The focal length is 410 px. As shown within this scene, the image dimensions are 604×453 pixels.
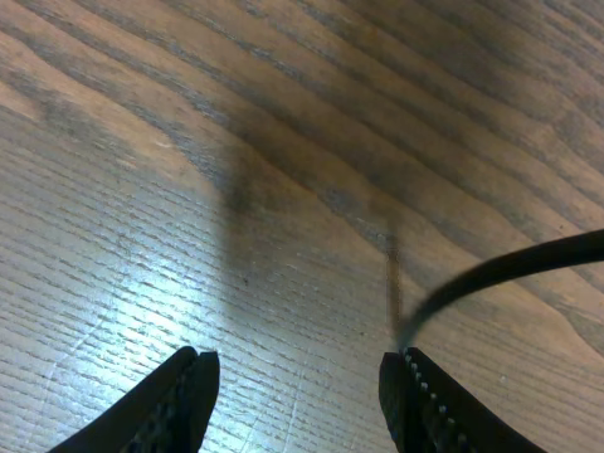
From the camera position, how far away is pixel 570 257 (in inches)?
5.73

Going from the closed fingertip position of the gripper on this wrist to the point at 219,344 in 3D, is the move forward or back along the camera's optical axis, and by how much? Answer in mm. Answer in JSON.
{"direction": "forward", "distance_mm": 44}

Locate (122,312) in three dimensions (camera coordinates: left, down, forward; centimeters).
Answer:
(5.9, 2.9, 13.5)

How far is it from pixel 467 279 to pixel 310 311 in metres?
0.056

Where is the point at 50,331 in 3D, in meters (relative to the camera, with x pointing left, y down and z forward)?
(0.083, 0.035, 0.134)

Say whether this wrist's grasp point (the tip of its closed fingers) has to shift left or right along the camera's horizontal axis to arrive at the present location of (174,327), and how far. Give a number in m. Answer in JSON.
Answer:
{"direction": "left", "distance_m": 0.042}

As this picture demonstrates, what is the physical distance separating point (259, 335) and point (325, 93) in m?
0.083

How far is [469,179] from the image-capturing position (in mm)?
138

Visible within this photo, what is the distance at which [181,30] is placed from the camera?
0.123 metres

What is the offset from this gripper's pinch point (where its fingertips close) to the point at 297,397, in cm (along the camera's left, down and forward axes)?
(0.0, 2.7, 4.9)

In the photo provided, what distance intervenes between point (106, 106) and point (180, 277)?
2.29 inches

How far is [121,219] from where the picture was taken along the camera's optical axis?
0.130 metres

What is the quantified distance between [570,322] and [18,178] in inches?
7.69

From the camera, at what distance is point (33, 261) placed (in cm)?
13.0

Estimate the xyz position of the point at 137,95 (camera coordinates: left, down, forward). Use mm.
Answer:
(50, -40, 125)

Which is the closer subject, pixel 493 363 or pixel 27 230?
pixel 27 230

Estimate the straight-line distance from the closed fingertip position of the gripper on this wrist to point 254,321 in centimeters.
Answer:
4.6

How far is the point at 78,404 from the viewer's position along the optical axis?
5.44 inches

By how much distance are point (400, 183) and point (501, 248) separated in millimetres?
44

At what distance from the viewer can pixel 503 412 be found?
0.501ft

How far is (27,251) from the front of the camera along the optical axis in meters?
0.129

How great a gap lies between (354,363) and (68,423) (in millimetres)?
101

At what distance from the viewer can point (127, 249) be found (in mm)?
132
